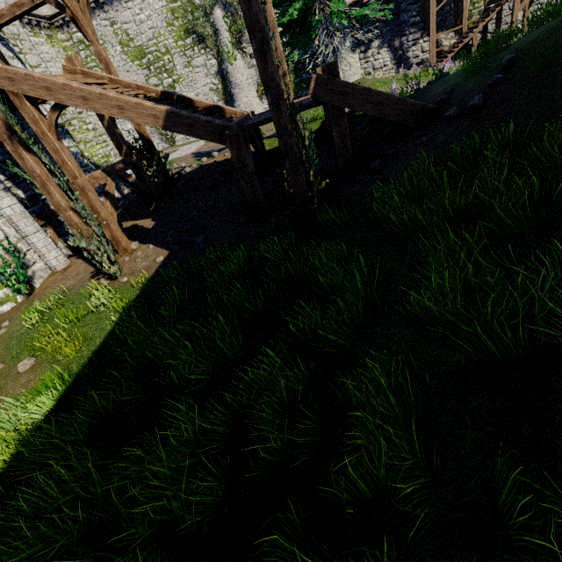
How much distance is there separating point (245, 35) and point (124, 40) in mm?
11901

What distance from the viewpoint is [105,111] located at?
23.7 feet

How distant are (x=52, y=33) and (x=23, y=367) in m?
36.6

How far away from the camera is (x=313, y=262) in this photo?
5.33m

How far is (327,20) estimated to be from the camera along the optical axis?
37.1 ft

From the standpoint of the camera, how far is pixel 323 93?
6727 millimetres

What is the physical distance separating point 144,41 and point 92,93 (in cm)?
2874

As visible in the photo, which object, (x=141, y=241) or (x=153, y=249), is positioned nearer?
(x=153, y=249)

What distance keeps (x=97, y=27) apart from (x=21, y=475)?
3808cm

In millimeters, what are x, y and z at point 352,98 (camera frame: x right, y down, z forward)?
(1720, -4379, 6754)

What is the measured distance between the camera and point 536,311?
7.85 feet

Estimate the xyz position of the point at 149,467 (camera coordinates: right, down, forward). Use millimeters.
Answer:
(-1375, 1955, 2943)

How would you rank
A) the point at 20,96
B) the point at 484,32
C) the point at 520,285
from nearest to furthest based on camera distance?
the point at 520,285
the point at 20,96
the point at 484,32

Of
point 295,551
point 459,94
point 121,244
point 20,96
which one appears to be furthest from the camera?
point 121,244

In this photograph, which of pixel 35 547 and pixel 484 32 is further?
pixel 484 32

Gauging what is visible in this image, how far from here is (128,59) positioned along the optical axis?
2814cm

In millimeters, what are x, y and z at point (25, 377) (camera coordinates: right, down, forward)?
(-5025, 1894, 5535)

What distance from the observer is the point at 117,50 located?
27781mm

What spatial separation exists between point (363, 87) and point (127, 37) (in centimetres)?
3258

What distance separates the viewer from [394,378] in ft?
8.18

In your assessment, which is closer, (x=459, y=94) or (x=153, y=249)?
(x=459, y=94)

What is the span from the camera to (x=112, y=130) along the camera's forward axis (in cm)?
1027

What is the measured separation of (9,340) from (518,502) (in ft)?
32.6
